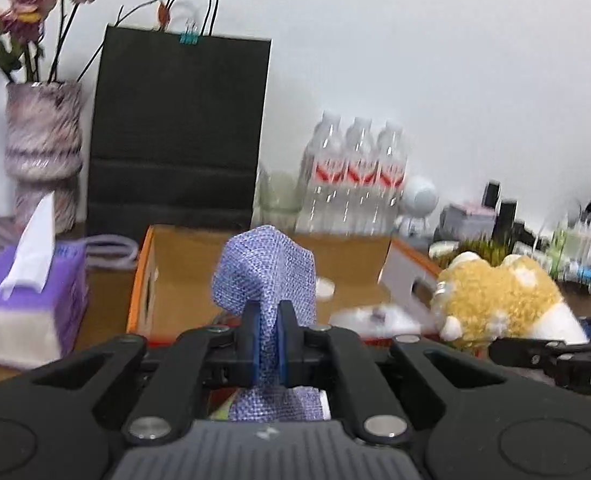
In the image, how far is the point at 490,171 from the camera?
863 millimetres

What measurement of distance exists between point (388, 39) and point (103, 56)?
516 mm

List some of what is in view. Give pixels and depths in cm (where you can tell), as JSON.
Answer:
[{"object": "plush", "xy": [500, 297], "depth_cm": 23.1}, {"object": "purple tissue box", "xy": [22, 308], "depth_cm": 26.8}, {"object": "black paper bag", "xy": [179, 136], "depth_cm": 55.8}, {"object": "open red cardboard box", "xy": [141, 281], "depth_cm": 34.2}, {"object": "purple woven cloth", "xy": [265, 276]}]

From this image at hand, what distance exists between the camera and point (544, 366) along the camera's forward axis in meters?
0.191

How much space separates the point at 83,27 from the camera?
1.790 feet

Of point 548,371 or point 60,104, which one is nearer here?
point 548,371

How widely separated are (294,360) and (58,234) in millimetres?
603

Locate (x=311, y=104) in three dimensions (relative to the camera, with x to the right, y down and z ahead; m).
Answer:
(0.031, -0.245, 0.704)

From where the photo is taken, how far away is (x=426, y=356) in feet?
0.295

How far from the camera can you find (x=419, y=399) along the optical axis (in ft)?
0.252

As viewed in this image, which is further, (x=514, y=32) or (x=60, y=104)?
(x=514, y=32)

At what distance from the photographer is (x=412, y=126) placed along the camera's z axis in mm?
770

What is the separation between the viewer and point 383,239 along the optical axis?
0.562 metres

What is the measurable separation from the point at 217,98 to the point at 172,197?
16.3 centimetres

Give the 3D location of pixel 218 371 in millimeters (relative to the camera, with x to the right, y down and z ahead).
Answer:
(-18, 32, 92)

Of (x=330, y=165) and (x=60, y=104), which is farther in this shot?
(x=330, y=165)

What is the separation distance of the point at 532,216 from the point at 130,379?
1.108 m

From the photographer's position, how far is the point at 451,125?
0.793m
